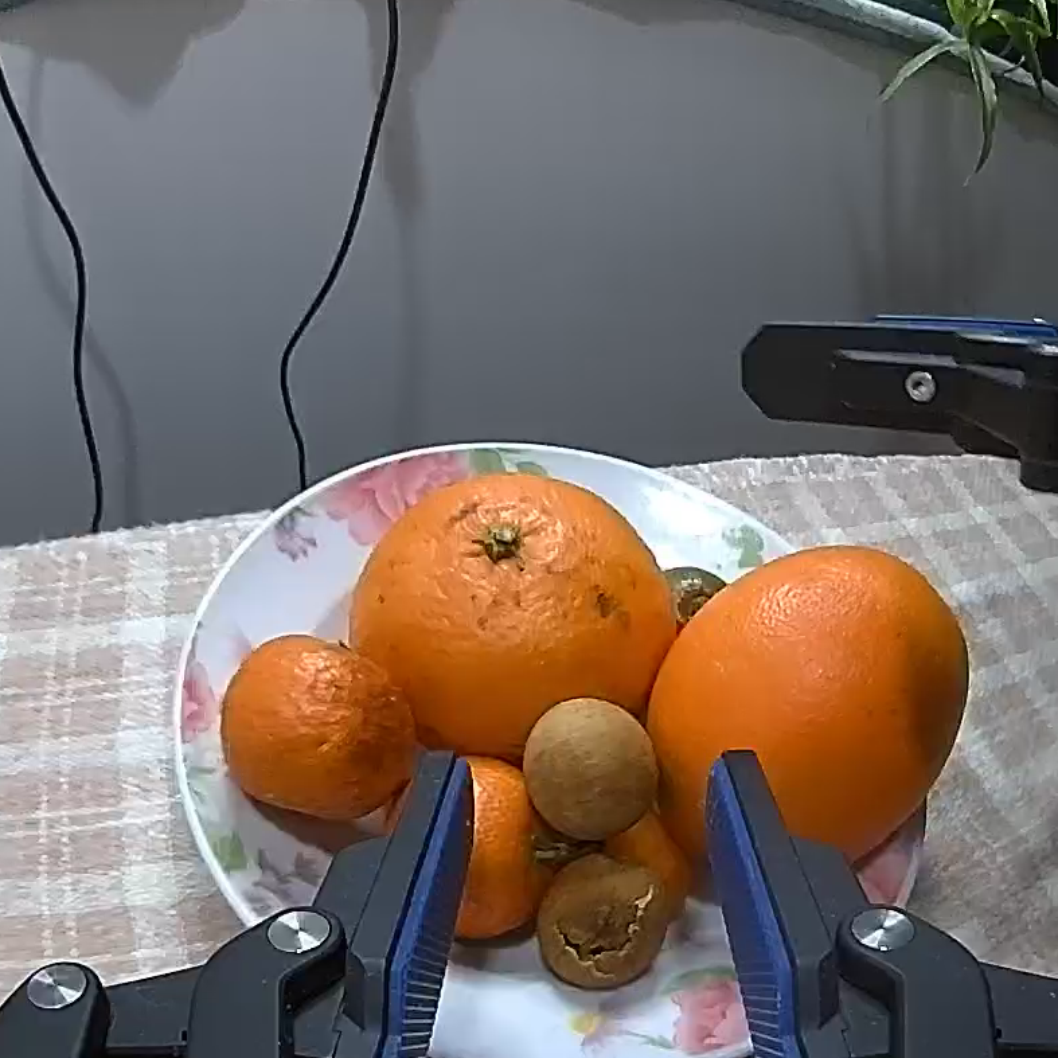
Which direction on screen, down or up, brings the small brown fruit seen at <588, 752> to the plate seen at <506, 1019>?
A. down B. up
A. down
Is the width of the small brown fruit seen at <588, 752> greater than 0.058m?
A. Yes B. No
B. No
